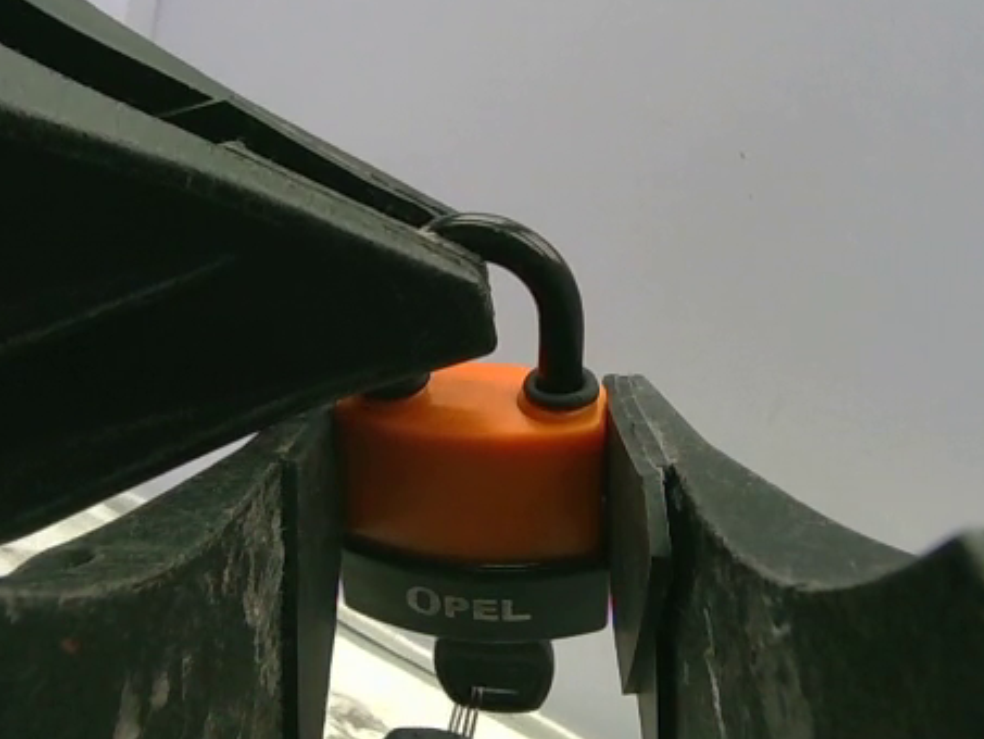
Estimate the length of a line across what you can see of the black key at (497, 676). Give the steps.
Physical size ≈ 2.0 cm
Edges: (436, 675), (552, 677)
Size in pixels = sqrt((552 - 436)^2 + (677 - 675)^2) = 116 px
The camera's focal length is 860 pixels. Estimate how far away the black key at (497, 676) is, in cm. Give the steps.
Distance = focal length * physical size / size in pixels = 860 * 2.0 / 116 = 14.8 cm
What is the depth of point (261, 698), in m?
0.088
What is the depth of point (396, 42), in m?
0.694
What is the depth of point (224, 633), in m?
0.076
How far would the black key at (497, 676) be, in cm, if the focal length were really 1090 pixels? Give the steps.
Distance = focal length * physical size / size in pixels = 1090 * 2.0 / 116 = 18.8 cm
